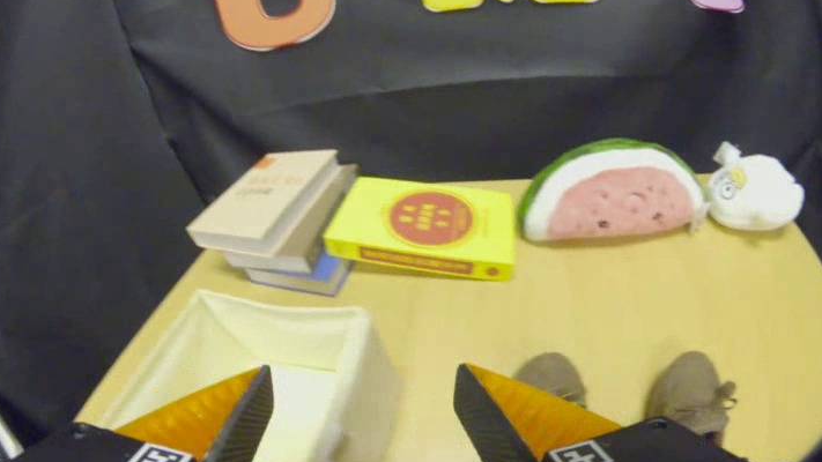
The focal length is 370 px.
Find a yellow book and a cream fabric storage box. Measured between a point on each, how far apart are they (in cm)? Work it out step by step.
Yellow book: at (415, 225), depth ≈ 54.3 cm
Cream fabric storage box: at (318, 460), depth ≈ 18.7 cm
Offset in the image plane ≈ 18.7 cm
Depth offset = 54.3 - 18.7 = 35.6 cm
Straight-line distance = √(offset in the image plane² + depth offset²) = √(18.7² + 35.6²) = 40.2 cm
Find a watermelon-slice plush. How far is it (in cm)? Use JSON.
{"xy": [621, 188], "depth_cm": 44.2}
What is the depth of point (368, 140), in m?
0.848
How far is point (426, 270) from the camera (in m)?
0.533
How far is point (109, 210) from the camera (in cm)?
80.3
